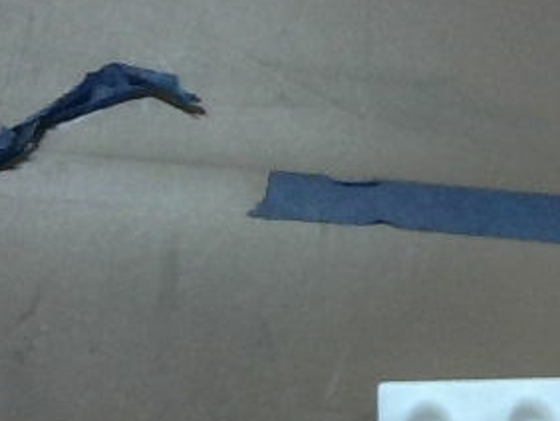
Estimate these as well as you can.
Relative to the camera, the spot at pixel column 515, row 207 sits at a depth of 7.0 inches.
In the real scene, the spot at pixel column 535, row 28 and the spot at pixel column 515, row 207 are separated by 1.7 inches, point to point.
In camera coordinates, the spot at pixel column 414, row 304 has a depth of 6.9 inches.
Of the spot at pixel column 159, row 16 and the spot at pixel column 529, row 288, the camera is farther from the spot at pixel column 159, row 16.
